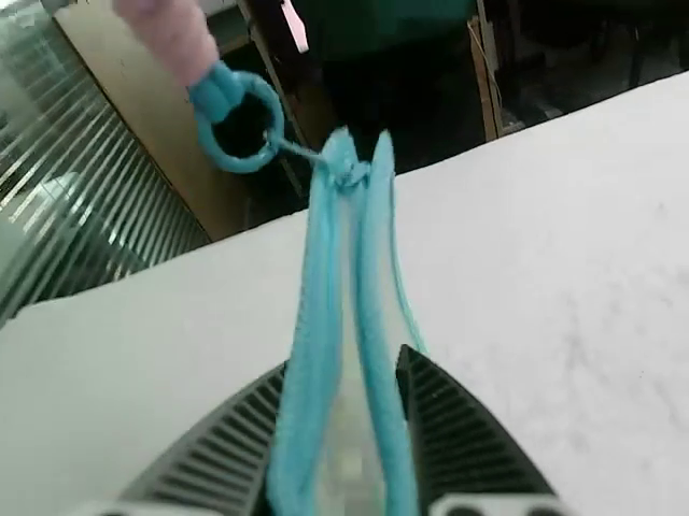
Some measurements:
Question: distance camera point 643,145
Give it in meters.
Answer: 0.464 m.

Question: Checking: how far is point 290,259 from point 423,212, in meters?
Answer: 0.150 m.

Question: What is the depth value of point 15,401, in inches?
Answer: 19.7 in.

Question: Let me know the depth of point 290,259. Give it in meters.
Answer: 0.523 m.

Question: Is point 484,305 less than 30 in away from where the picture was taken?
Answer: Yep.

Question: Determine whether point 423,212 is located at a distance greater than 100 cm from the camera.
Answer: Nope.

